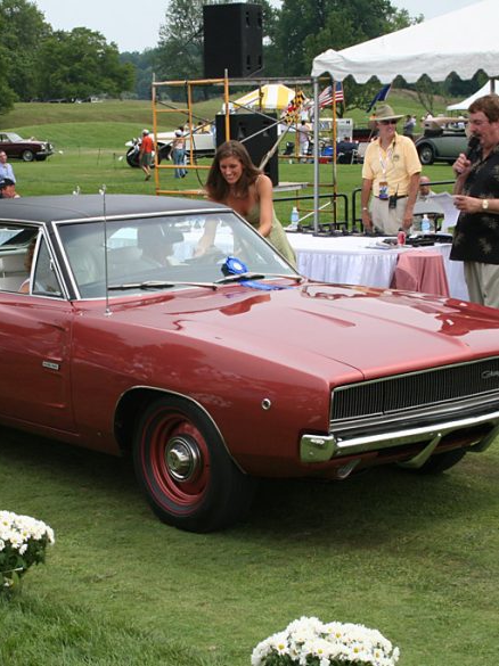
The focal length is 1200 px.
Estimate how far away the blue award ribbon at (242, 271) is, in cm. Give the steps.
Edge pixels: (228, 256), (282, 289)
Physical size ≈ 33.3 cm
Apparent size = sqrt((282 - 228)^2 + (289 - 256)^2) = 63 px
Depth = focal length * physical size / apparent size = 1200 * 33.3 / 63 = 634.3 cm
